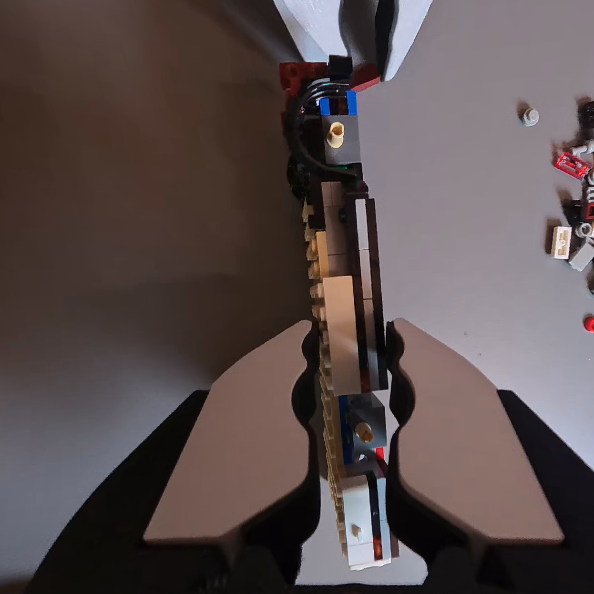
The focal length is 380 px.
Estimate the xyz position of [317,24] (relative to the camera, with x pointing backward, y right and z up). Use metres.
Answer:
(-0.158, 0.011, 0.097)

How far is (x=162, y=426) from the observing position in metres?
0.087

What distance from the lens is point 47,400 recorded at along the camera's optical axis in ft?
0.632

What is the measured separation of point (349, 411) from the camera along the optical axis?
0.134 m

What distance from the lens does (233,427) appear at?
8.3cm

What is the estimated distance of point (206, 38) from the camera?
0.631 feet

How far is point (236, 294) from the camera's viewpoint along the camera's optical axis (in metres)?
0.193

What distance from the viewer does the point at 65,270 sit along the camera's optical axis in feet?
0.633

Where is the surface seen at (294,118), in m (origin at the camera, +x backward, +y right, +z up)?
(-0.134, 0.002, 0.055)

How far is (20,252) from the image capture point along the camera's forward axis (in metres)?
0.193

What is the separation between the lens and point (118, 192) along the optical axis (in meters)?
0.193
